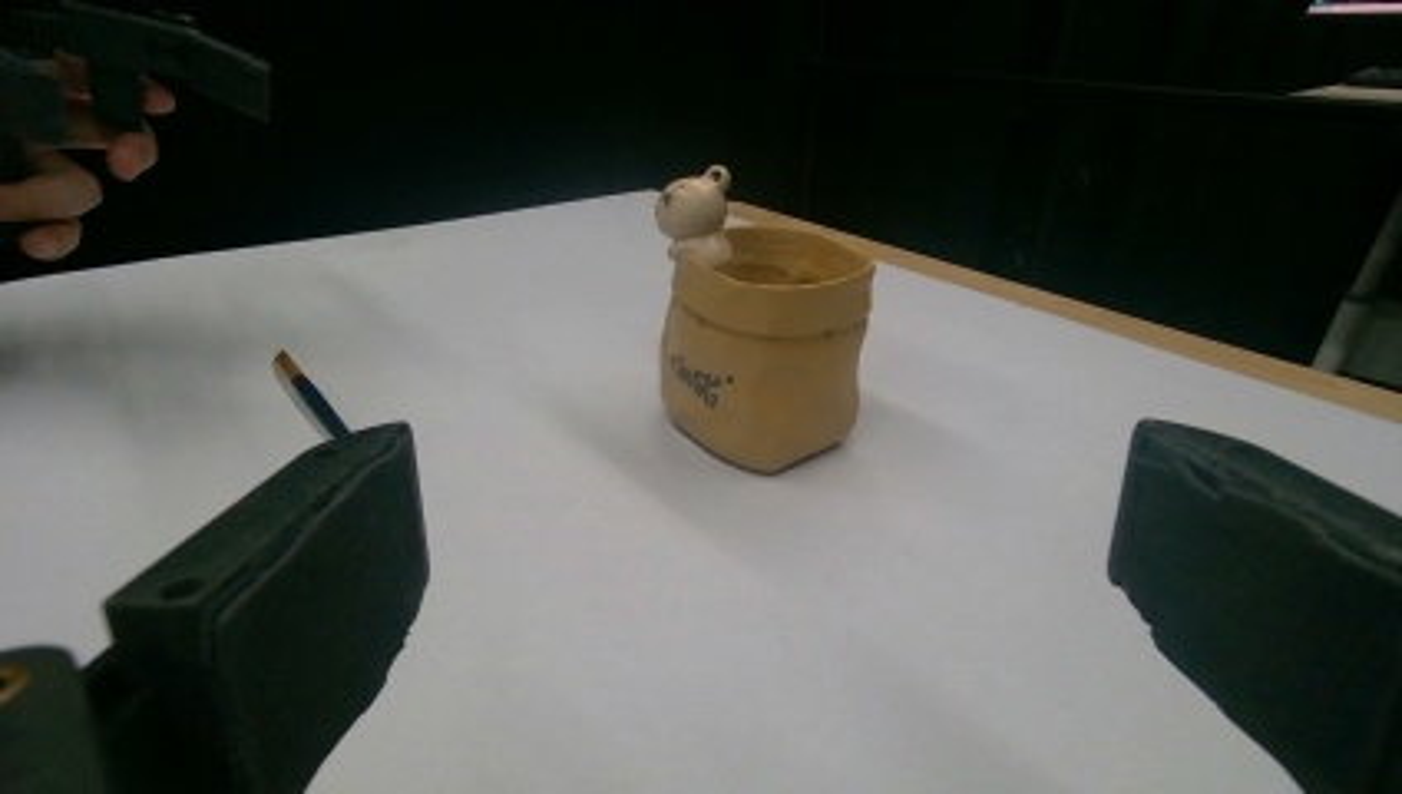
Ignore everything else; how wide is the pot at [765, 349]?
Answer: 7.7 centimetres
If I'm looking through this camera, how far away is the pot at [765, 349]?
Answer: I'd estimate 25.2 centimetres.
